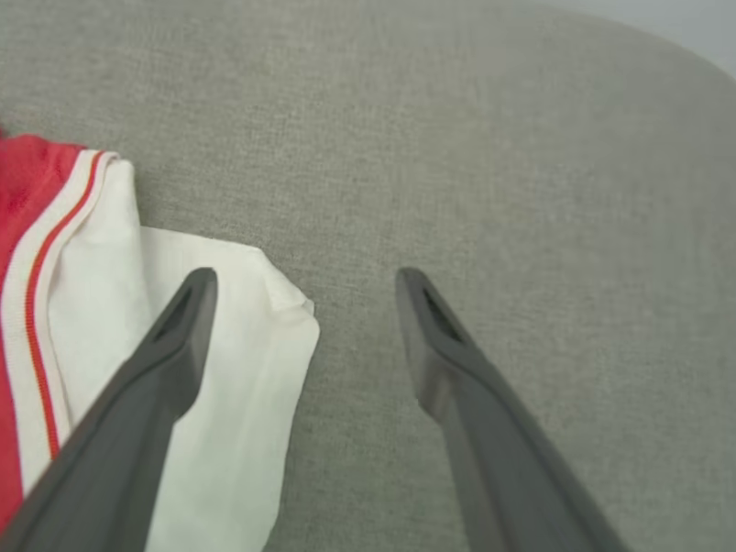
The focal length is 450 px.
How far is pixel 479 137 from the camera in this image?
23.3 cm

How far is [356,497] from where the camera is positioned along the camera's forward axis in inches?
6.66

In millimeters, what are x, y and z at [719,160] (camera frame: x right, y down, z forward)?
(207, -69, 287)

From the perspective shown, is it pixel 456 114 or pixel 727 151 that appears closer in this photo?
pixel 456 114

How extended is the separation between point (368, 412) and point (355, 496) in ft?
0.100

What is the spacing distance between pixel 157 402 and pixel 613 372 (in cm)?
20.2

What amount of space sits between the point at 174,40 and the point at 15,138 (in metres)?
0.088

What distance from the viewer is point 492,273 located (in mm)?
210

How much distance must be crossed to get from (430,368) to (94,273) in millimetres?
121

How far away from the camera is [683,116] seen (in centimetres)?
29.0

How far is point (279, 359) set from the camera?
0.564 ft

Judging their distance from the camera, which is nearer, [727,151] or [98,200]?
[98,200]

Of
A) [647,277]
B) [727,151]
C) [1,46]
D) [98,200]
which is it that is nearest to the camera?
[98,200]

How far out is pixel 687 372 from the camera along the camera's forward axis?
0.227 metres

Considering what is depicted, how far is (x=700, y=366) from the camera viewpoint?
0.755ft

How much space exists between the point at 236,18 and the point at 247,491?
22.1cm

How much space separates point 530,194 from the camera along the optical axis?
0.755 ft

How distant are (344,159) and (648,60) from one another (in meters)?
0.230

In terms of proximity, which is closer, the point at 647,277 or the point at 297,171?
the point at 297,171

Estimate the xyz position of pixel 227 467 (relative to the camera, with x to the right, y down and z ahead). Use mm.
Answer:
(-50, 69, 158)

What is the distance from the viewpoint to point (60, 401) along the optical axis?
13.8 centimetres

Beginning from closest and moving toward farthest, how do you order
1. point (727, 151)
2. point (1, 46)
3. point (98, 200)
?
point (98, 200) → point (1, 46) → point (727, 151)

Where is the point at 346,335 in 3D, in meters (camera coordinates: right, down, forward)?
(-0.009, 0.024, 0.183)
